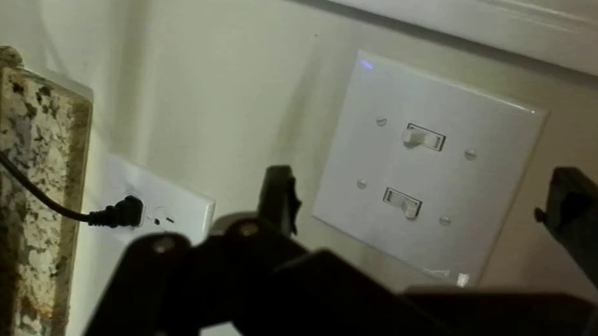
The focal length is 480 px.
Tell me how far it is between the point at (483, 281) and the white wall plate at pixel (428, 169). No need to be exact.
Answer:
About 8 centimeters
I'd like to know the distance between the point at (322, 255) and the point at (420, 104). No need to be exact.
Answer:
About 22 centimeters
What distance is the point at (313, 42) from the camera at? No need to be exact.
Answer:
About 33 centimeters
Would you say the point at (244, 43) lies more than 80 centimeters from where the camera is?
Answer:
No
